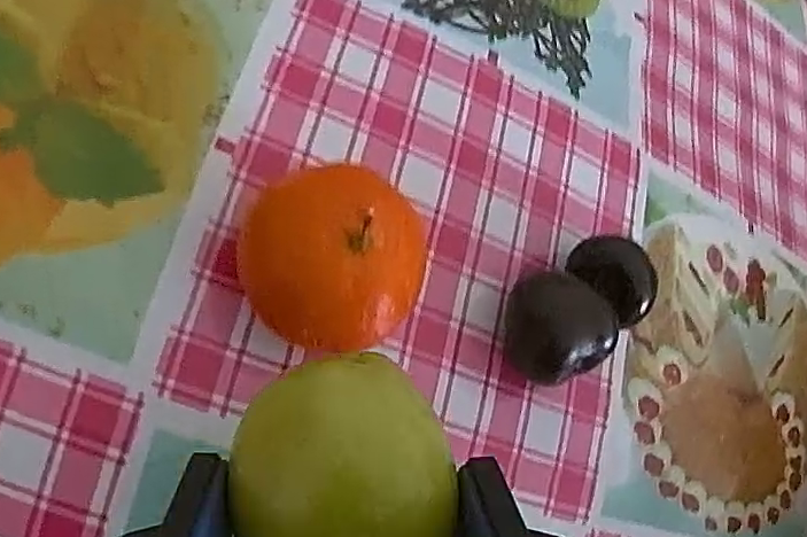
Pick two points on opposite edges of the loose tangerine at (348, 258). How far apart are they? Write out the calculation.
True size ~ 3.9 cm
Edge pixels: (235, 264), (428, 255)
Size in the image = sqrt((428 - 235)**2 + (264 - 255)**2) = 193 px
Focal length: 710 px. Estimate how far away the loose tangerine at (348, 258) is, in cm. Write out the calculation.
Depth = focal length * true size / size in the image = 710 * 3.9 / 193 = 14.3 cm
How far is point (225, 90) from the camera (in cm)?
16.9
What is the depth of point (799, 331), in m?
0.233
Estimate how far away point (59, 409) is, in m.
0.138
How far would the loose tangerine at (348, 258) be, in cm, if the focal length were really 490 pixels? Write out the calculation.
Depth = focal length * true size / size in the image = 490 * 3.9 / 193 = 9.9 cm
